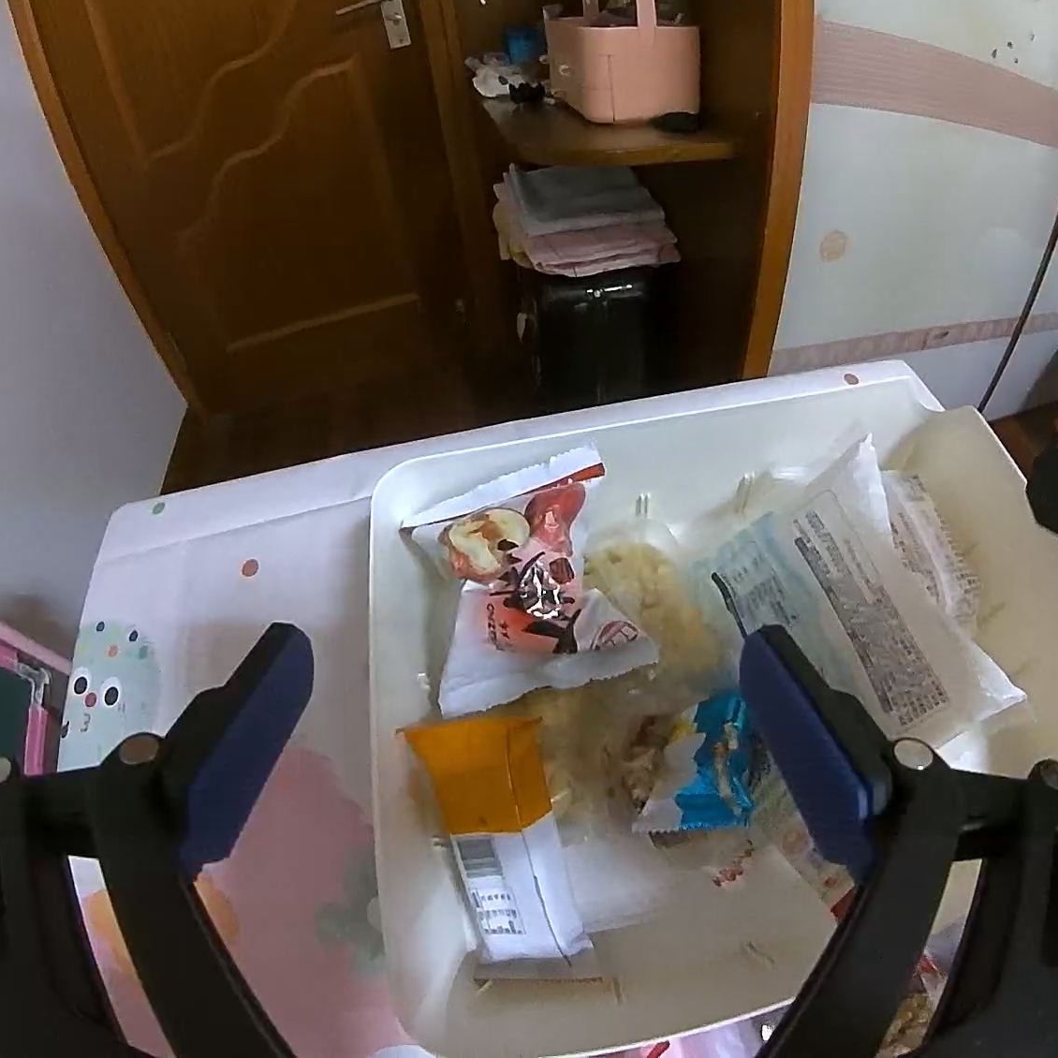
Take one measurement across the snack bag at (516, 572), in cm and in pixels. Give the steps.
Physical span ≈ 9.2 cm
Edges: (490, 482), (550, 685)
Span in pixels = √((550 − 490)² + (685 − 482)²) = 212 px
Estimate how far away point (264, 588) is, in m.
0.324
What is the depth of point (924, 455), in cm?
27.7
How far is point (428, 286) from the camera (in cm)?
134.1
